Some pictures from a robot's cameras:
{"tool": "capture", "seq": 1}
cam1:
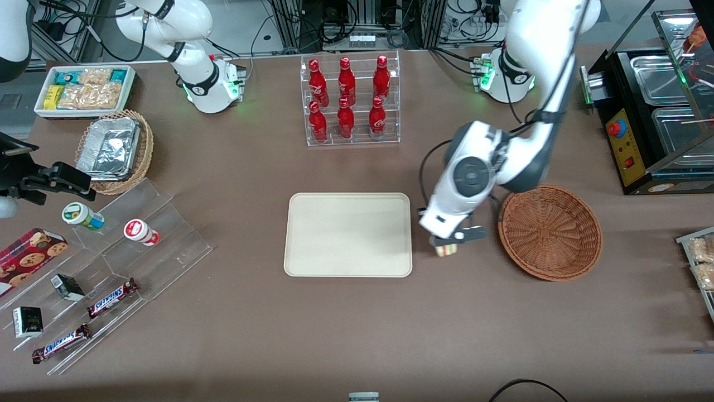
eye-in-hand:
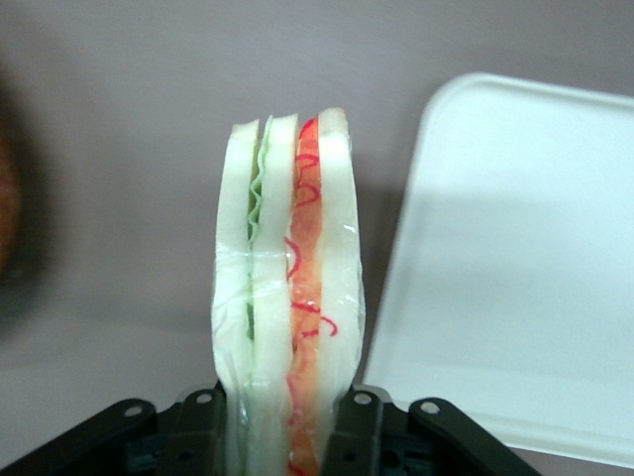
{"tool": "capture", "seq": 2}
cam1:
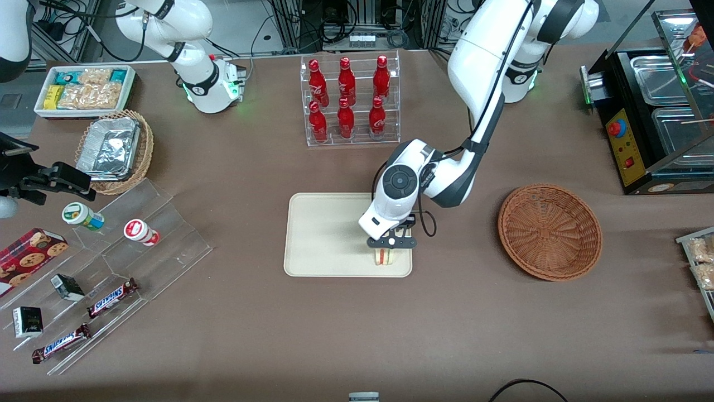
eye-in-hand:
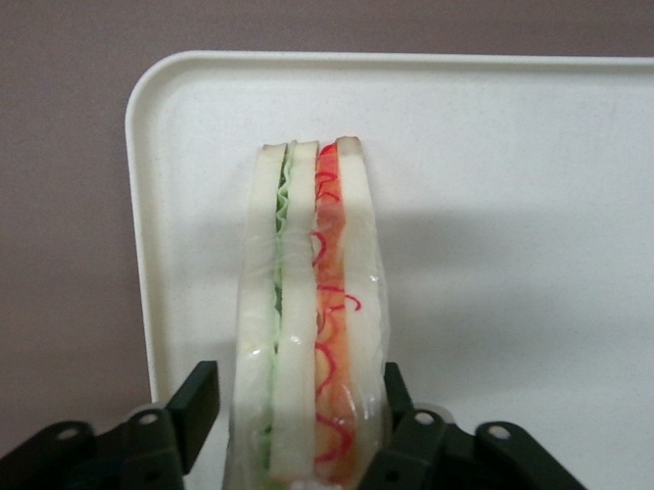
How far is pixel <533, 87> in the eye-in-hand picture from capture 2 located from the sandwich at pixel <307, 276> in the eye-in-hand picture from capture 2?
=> 14.8cm
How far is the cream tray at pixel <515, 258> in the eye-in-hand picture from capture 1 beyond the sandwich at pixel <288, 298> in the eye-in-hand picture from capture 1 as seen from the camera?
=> 14.8cm
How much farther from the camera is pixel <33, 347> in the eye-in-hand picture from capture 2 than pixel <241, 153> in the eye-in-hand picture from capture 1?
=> 5.8cm
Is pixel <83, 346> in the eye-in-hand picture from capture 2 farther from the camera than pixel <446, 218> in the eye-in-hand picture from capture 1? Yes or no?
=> no
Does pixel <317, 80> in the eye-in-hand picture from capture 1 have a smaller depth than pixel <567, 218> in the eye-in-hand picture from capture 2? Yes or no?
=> no
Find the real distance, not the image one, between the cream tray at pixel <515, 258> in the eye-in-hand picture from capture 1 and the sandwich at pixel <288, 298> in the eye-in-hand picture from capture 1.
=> 21.2cm
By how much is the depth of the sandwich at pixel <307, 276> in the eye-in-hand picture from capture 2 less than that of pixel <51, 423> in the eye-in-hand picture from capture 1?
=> 19.6cm
